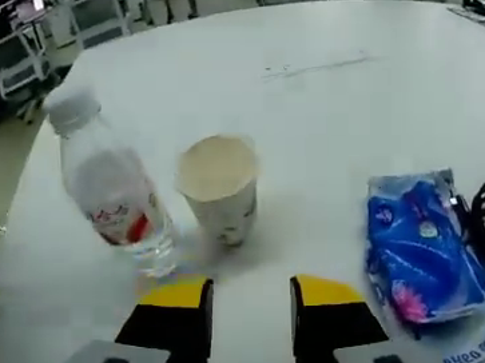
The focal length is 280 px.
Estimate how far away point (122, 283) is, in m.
0.23
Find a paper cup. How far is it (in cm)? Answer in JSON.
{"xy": [217, 175], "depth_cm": 20.9}
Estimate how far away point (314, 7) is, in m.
0.94
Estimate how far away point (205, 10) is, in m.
2.82
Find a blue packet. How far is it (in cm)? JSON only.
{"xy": [424, 270], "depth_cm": 18.2}
